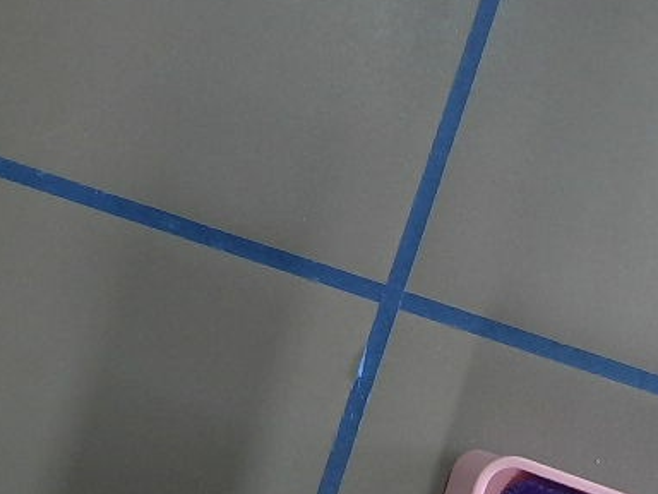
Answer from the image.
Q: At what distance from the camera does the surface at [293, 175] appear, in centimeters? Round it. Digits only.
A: 42
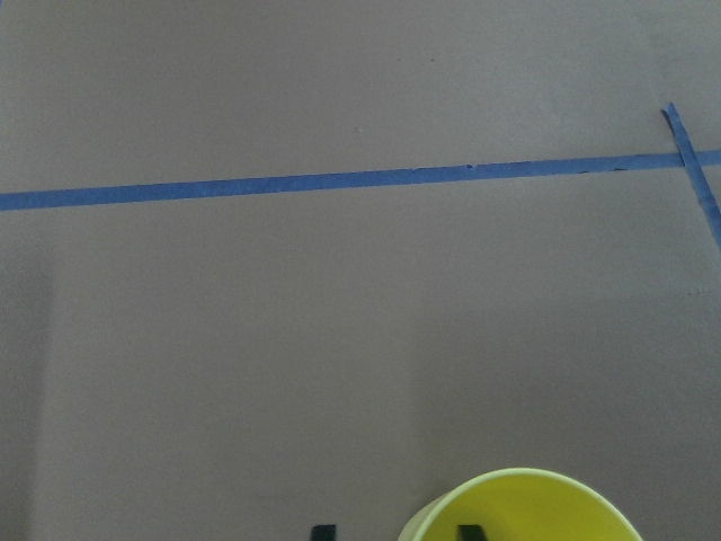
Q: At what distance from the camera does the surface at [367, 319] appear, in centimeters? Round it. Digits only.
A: 25
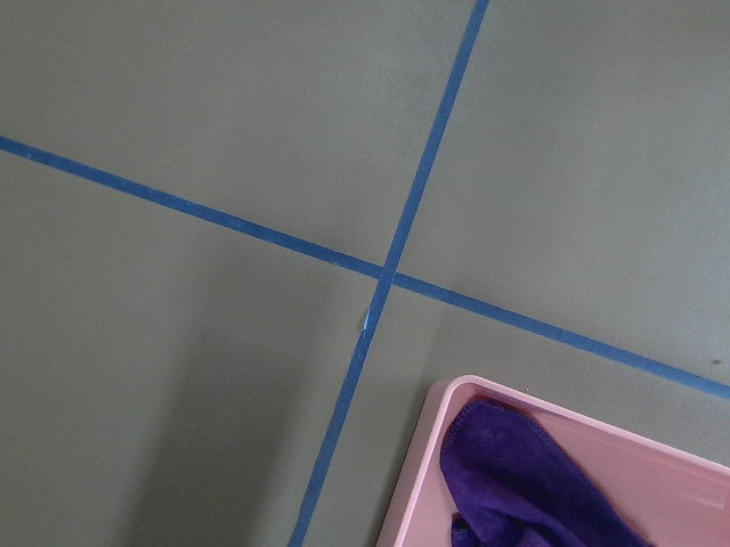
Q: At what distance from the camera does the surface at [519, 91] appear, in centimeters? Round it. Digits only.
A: 42
